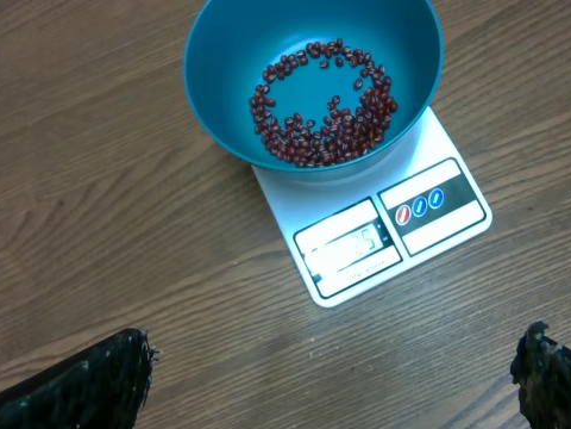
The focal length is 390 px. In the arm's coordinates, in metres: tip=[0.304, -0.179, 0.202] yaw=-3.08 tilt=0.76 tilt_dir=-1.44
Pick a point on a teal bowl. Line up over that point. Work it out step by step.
Teal bowl: at (248, 31)
Where the gripper would land: (354, 342)
Offset right in the picture ≈ -0.077 m
Offset up in the picture ≈ 0.221 m
Picture right, in the arm's axes = (cos(yaw), sin(yaw)) = (cos(-3.08), sin(-3.08)) = (-0.998, -0.062)
Picture up, in the arm's axes = (-sin(yaw), cos(yaw)) = (0.062, -0.998)
Move = offset right × picture right + offset up × picture up = -0.077 × (-0.998, -0.062) + 0.221 × (0.062, -0.998) = (0.091, -0.216) m
New position = tip + move = (0.304, -0.179) + (0.091, -0.216) = (0.395, -0.395) m
Distance to move = √(0.091² + (-0.216)²) = 0.234 m
Lined up before moving (within 0.02 m)? 0.234 ≥ 0.02, so no
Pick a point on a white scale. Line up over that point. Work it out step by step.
White scale: at (366, 224)
Where the gripper would land: (354, 342)
Offset right in the picture ≈ 0.010 m
Offset up in the picture ≈ 0.086 m
Picture right, in the arm's axes = (cos(yaw), sin(yaw)) = (cos(-3.08), sin(-3.08)) = (-0.998, -0.062)
Picture up, in the arm's axes = (-sin(yaw), cos(yaw)) = (0.062, -0.998)
Move = offset right × picture right + offset up × picture up = 0.010 × (-0.998, -0.062) + 0.086 × (0.062, -0.998) = (-0.005, -0.086) m
New position = tip + move = (0.304, -0.179) + (-0.005, -0.086) = (0.299, -0.265) m
Distance to move = √((-0.005)² + (-0.086)²) = 0.086 m
Lined up before moving (within 0.02 m)? 0.086 ≥ 0.02, so no
